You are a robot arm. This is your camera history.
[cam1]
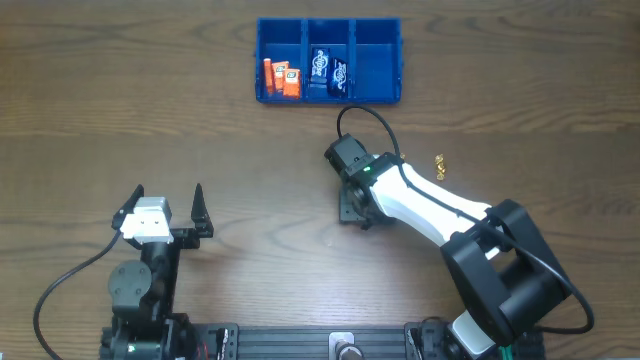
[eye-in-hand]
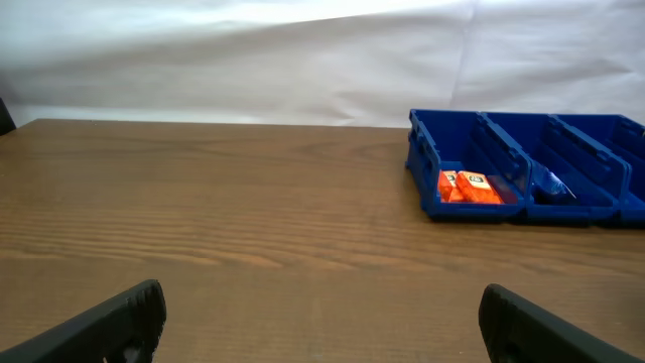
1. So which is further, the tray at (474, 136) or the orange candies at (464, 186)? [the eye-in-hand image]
the tray
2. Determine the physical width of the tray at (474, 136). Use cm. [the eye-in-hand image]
roughly 14.9 centimetres
